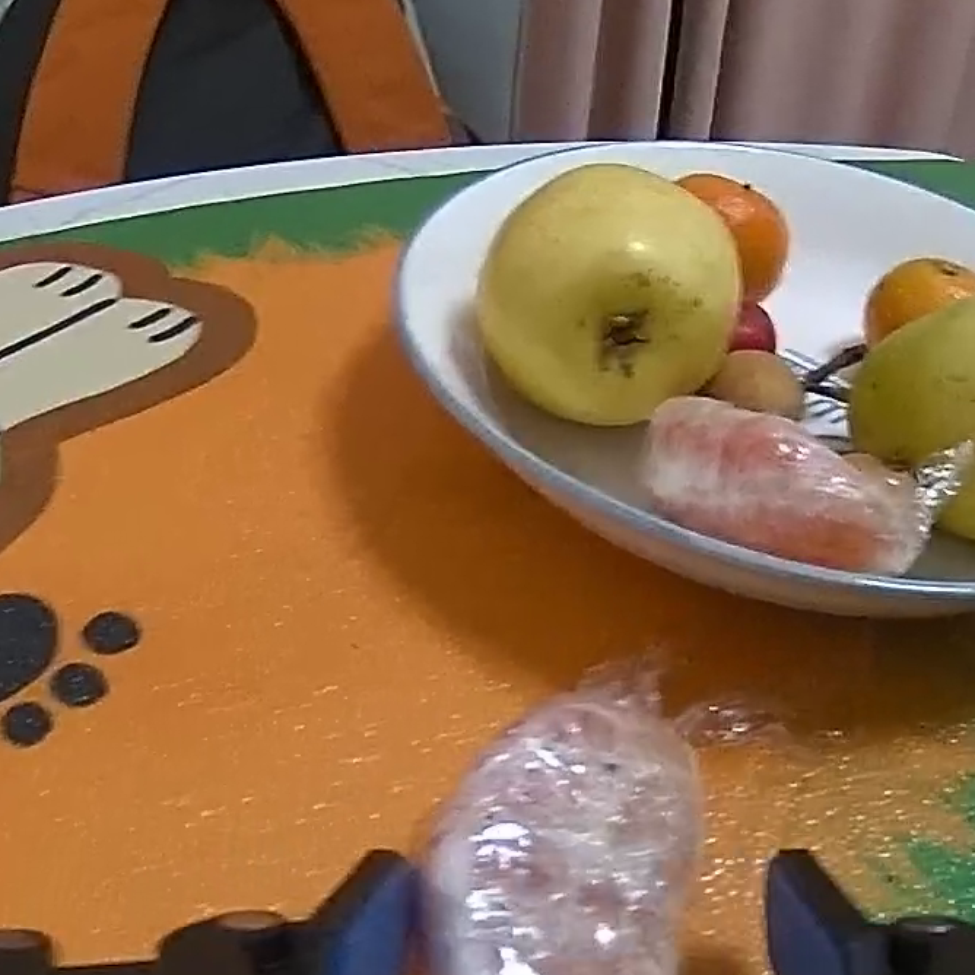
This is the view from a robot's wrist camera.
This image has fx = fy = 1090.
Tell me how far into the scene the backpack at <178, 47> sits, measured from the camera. 21.3 inches
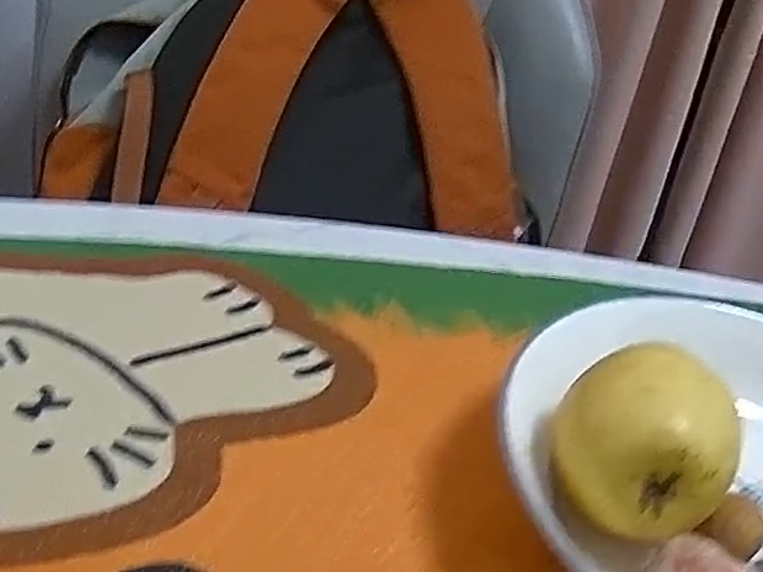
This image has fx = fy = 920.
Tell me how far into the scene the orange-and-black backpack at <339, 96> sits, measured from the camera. 25.1 inches
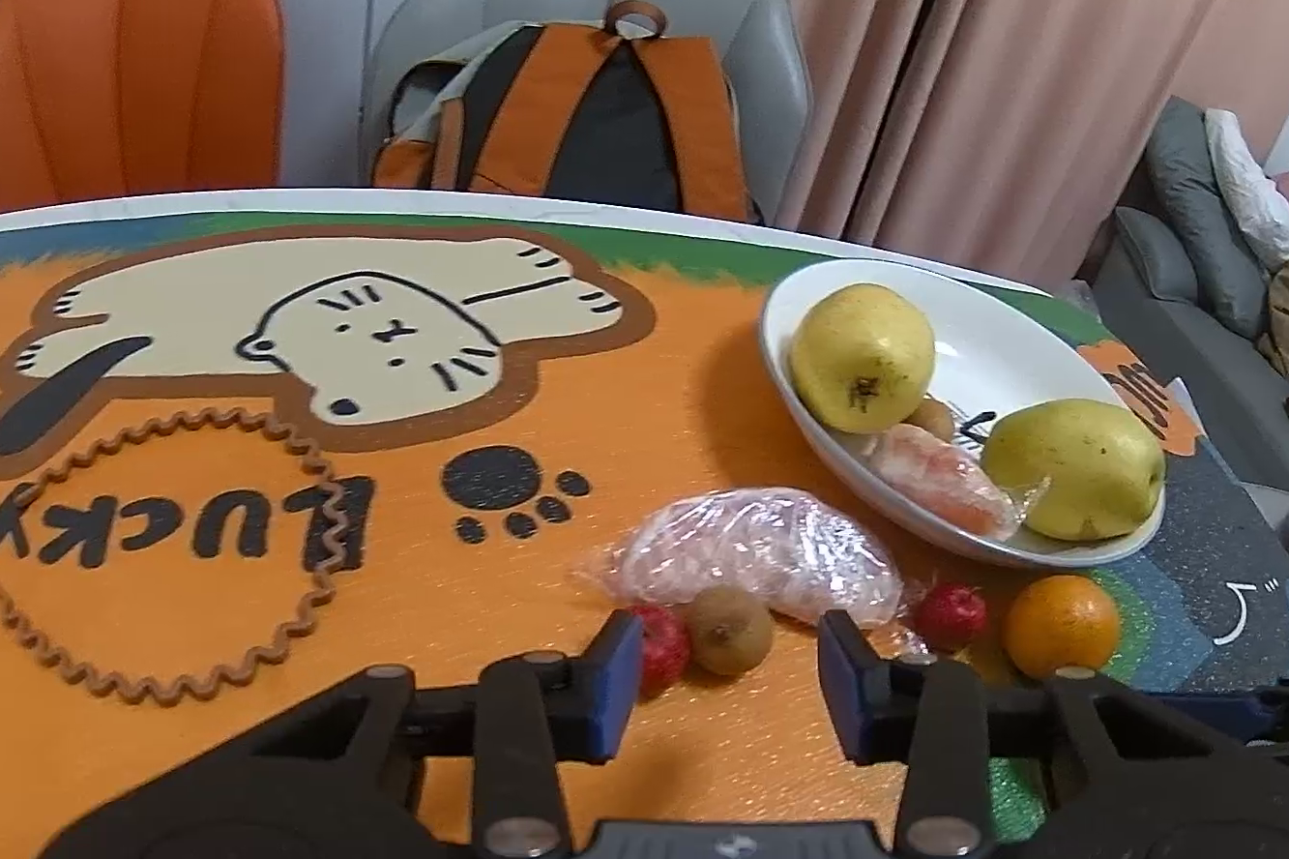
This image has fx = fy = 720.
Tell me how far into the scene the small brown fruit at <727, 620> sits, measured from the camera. 8.2 inches
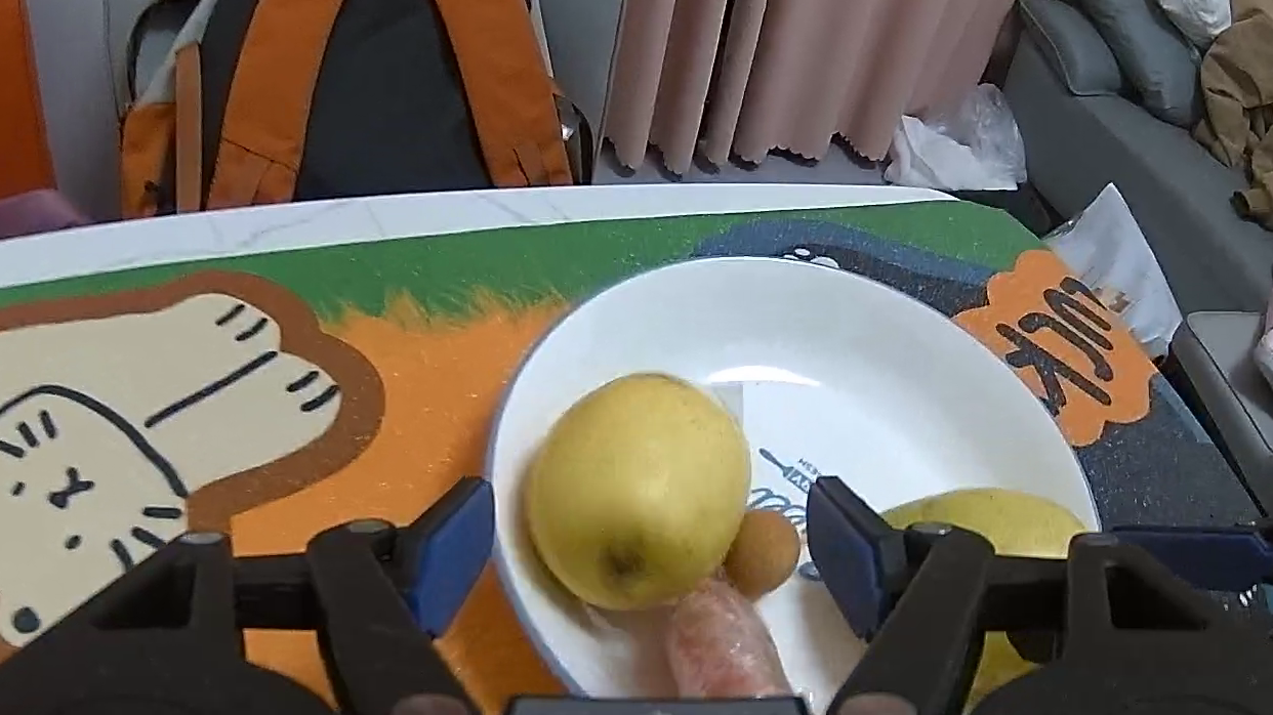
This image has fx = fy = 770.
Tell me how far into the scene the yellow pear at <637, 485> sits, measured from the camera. 7.4 inches
